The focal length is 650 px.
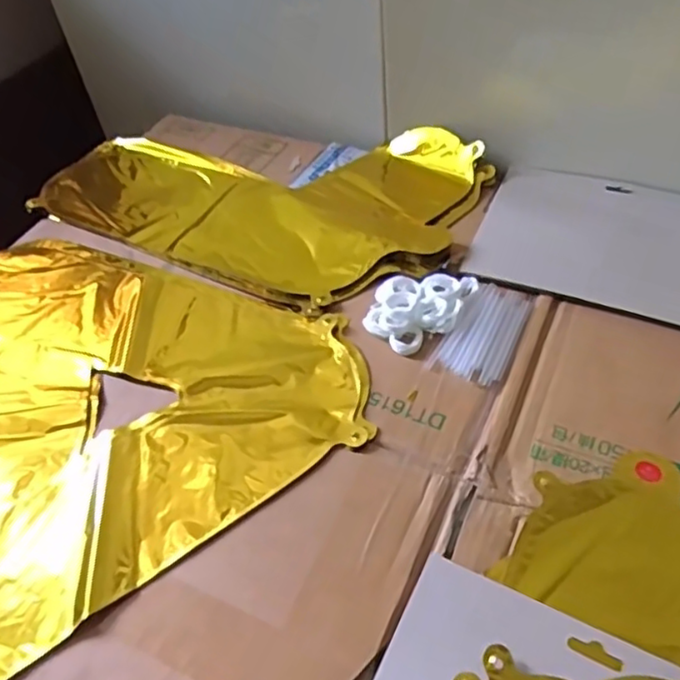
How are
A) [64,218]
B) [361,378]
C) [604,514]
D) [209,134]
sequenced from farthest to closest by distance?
[209,134] → [64,218] → [361,378] → [604,514]

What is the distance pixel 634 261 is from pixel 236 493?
36.6cm

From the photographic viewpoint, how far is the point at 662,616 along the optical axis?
0.346 m

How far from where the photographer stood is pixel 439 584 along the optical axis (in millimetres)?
368

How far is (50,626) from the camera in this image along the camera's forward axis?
0.366 meters

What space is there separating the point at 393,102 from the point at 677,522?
18.69 inches

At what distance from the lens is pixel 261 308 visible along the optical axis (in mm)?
530

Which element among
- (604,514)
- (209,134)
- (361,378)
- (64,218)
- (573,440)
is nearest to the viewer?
(604,514)

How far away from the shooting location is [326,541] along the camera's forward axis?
390 mm

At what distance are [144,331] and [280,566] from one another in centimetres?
22.6

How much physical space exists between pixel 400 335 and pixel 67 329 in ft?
0.879

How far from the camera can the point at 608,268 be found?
1.741 feet

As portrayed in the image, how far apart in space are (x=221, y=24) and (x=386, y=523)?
99.7cm

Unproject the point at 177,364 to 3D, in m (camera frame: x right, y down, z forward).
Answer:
(-0.122, 0.018, 0.489)

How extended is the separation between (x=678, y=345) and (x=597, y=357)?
0.060m

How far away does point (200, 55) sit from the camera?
111.2cm

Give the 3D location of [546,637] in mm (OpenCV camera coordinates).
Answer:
(109, 157, 344)

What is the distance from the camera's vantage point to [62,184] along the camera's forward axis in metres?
0.688

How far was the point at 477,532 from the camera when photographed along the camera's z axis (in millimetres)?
388

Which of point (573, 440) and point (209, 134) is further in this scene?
point (209, 134)

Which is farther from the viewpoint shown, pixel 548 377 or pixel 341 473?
pixel 548 377

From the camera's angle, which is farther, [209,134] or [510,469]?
[209,134]

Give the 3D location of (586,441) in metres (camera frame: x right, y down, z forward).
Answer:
(0.160, 0.066, 0.424)
